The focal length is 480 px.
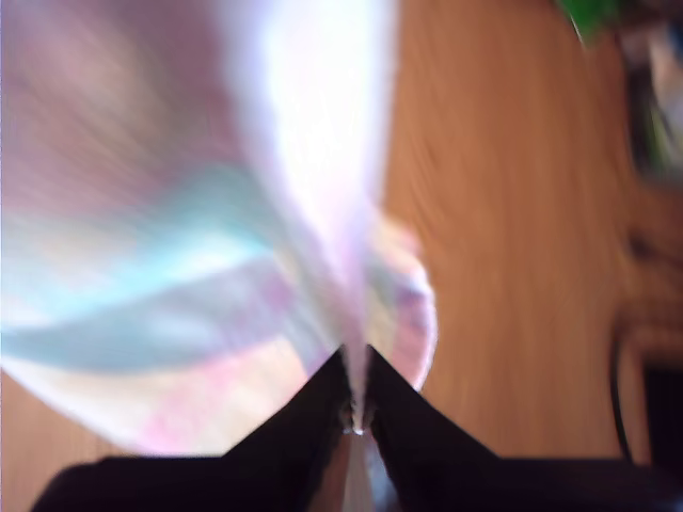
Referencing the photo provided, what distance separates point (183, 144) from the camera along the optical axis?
0.296 metres

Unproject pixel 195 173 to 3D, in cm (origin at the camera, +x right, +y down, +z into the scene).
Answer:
(-9.3, -5.2, 29.3)

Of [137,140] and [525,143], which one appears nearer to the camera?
[137,140]

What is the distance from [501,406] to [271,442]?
0.271 m

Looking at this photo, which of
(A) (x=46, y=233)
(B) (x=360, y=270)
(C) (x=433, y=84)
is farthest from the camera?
(C) (x=433, y=84)

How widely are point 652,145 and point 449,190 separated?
0.207m

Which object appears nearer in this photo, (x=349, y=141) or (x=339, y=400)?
(x=339, y=400)

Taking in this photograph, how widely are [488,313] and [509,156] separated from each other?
0.128 m

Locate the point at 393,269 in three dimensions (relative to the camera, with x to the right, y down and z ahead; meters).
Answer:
(0.030, 0.007, 0.322)

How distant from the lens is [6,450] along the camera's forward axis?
23.4 cm

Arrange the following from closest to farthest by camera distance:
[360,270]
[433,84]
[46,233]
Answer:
[46,233]
[360,270]
[433,84]

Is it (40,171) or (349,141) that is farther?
(349,141)

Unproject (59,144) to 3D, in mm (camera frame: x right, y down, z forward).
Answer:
(-165, -65, 277)

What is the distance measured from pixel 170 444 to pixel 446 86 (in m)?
0.313

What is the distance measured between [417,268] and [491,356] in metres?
0.077

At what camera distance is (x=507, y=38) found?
1.356 feet

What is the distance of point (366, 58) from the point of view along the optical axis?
35.9 centimetres

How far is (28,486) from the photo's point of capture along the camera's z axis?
233mm

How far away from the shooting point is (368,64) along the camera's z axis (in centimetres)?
35.8

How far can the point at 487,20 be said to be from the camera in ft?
1.354

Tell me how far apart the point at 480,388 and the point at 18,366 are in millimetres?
265

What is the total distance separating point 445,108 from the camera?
37.2 centimetres

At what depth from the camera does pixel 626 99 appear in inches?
17.04
